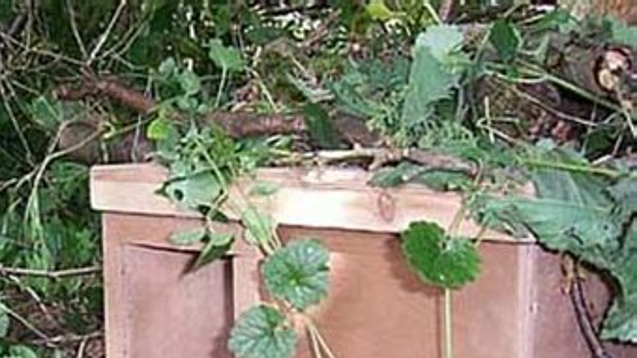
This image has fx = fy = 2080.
[request] How far off is the spot at (x=184, y=47) from the box lid @ (x=296, y=199)? Use m.
[reply] 1.41 meters
[request] At what distance from the camera does the box lid appear? Use m.
[reply] 2.00 meters
[request] Of the spot at (x=184, y=47) and the spot at (x=272, y=212), which is a longer way from the camera?
[reply] the spot at (x=184, y=47)
[request] Distance of the wooden box from the lens? Use m.
[reply] 2.02 meters
